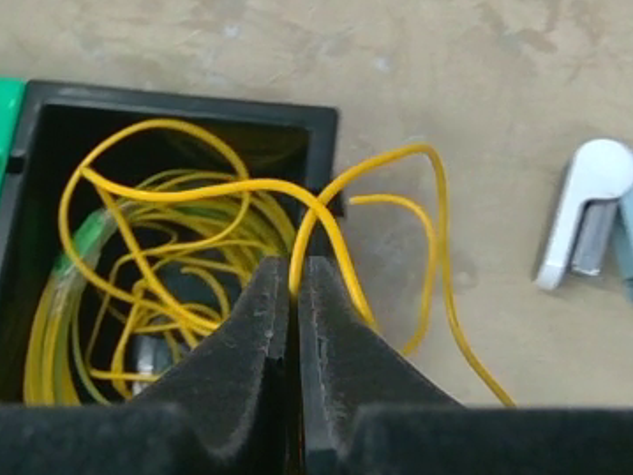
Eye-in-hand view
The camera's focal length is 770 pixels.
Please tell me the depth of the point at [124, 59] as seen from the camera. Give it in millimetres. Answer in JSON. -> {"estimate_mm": 373}
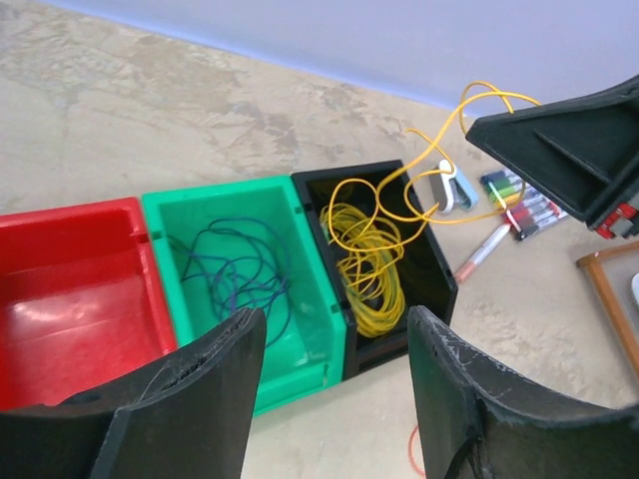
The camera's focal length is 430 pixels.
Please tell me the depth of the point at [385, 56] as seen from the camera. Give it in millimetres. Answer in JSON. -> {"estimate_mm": 534}
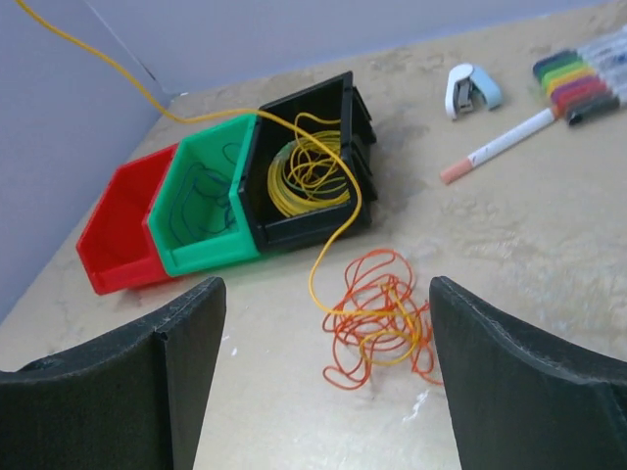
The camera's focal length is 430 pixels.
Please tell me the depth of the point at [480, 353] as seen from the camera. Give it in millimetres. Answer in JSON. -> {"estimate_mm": 99}
